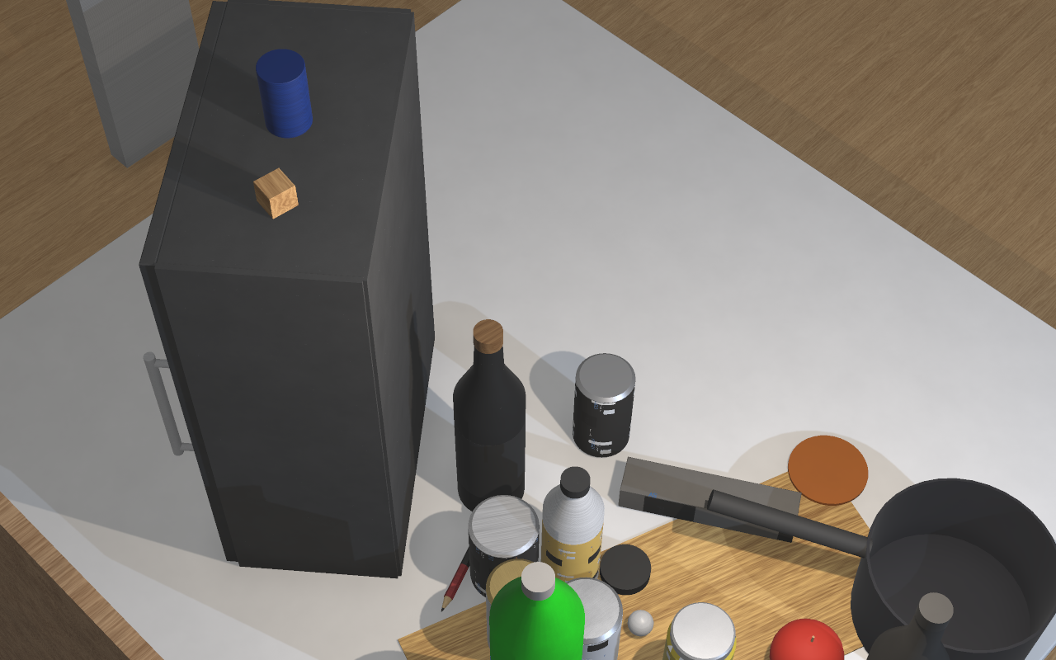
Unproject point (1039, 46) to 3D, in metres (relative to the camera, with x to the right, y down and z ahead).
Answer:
(0.994, -0.551, 3.186)

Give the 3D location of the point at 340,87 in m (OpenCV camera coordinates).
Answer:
(-0.171, -0.220, 1.490)

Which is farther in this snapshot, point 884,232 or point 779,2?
point 779,2

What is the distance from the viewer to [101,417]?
6.253 feet

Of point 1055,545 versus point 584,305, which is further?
point 584,305

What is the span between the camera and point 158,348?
1964 millimetres

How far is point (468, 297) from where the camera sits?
2012 millimetres

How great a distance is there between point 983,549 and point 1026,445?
0.523 feet

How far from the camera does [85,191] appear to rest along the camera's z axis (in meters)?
2.95

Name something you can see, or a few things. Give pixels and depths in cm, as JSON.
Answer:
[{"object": "can", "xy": [501, 535], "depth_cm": 169.1}, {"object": "coaster", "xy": [827, 470], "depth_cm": 186.3}]

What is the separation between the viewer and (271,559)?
177.4cm

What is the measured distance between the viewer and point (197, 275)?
4.488 feet

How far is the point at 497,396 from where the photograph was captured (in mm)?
1664

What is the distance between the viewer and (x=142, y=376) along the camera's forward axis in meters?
1.94

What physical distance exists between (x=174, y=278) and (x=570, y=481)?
46.9 centimetres

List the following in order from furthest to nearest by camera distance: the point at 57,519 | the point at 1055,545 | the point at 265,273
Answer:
1. the point at 57,519
2. the point at 1055,545
3. the point at 265,273

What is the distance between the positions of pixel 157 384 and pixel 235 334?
0.547ft

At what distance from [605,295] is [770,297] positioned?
0.670ft
